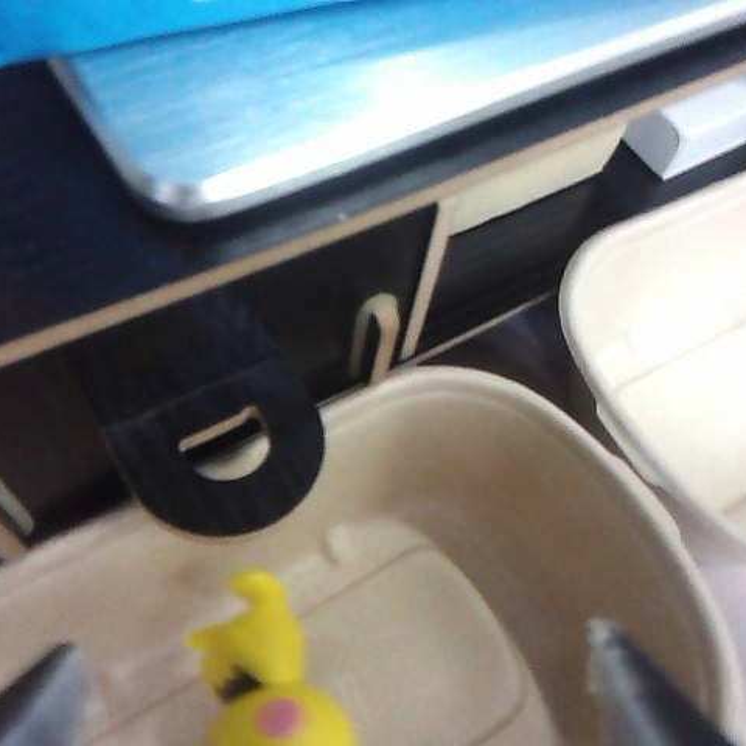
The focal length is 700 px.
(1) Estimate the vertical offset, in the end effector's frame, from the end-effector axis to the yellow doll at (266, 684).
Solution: down by 52 mm
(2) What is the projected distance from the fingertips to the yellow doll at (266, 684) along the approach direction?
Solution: 35 mm
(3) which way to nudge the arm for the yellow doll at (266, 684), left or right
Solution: left
